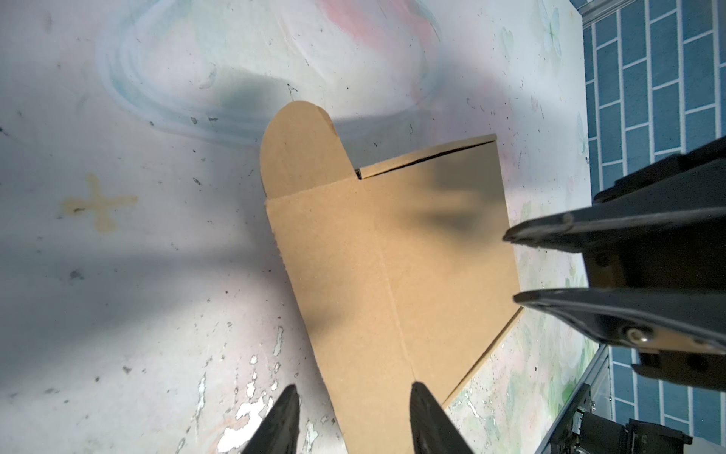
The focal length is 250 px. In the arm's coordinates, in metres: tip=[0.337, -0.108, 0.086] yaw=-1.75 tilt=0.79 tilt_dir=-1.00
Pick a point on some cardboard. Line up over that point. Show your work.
Cardboard: pixel (399, 259)
Where the gripper would land: (282, 336)
Error right in the image ~ 0.053 m
Error up in the image ~ 0.043 m
Image right, in the arm's axes = (cos(yaw), sin(yaw)) = (cos(-1.75), sin(-1.75)) = (-0.178, -0.984)
Image up, in the arm's axes = (-sin(yaw), cos(yaw)) = (0.984, -0.178)
Move = error right * image right + error up * image up = 0.053 * (-0.178, -0.984) + 0.043 * (0.984, -0.178) = (0.033, -0.060) m
Target = tip + move = (0.337, -0.108) + (0.033, -0.060) = (0.370, -0.168) m
Distance to move = sqrt(0.033**2 + (-0.060)**2) = 0.068 m
Lined up to begin with (within 0.02 m)? 0.068 >= 0.02, so no
